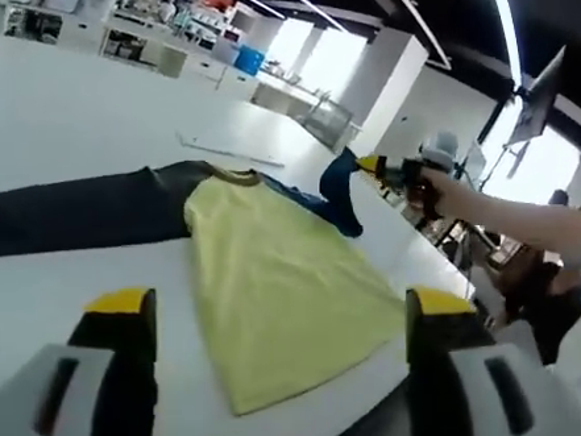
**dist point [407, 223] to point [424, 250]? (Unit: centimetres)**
16.4 centimetres.

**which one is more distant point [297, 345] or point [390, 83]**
Point [390, 83].

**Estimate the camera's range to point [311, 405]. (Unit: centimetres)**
23.8 centimetres.

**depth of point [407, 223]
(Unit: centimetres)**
92.0 centimetres.

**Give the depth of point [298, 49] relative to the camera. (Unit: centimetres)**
589.1 centimetres.

